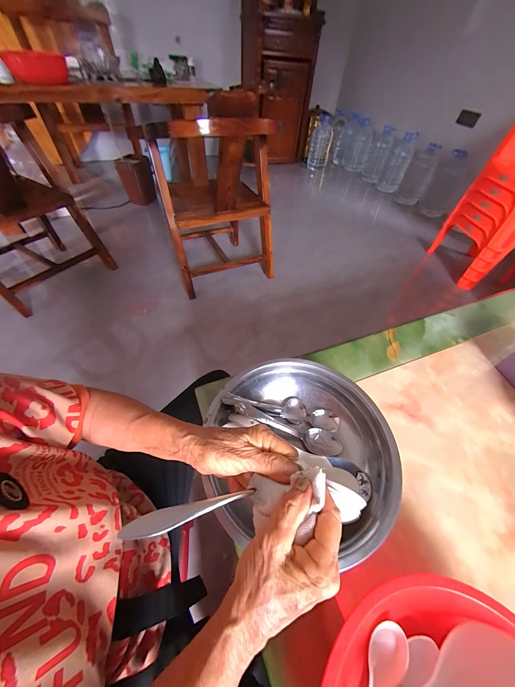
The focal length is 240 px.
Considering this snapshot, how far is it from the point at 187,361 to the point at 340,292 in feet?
3.098

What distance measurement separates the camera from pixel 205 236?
152.1 cm

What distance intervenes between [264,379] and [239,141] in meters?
0.910

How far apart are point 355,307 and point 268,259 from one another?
0.566 meters

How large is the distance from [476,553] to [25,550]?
49.6 cm

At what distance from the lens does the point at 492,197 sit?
1.301 meters

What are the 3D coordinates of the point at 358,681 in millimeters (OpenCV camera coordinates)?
(98, 329, 230)

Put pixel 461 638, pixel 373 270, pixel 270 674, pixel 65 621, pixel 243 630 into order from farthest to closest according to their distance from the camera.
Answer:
1. pixel 373 270
2. pixel 270 674
3. pixel 461 638
4. pixel 65 621
5. pixel 243 630

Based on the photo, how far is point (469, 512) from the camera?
13.31 inches

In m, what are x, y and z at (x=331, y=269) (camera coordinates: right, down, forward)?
(0.481, -0.481, 1.537)

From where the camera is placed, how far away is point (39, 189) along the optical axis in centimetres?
118.2

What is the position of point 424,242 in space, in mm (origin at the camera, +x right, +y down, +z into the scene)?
(1437, -873, 2032)

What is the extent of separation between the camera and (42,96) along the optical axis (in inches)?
49.15

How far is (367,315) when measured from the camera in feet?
4.241

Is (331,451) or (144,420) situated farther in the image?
(331,451)

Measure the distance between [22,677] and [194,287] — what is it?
4.167 feet

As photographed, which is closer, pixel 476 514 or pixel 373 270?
pixel 476 514

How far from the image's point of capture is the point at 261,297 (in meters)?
1.345

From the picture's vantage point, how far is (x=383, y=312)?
1304 millimetres

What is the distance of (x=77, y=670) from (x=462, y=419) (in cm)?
57.8

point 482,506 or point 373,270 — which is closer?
point 482,506

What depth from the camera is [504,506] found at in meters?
0.345

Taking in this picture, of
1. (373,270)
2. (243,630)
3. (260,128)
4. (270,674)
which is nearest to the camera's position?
(243,630)
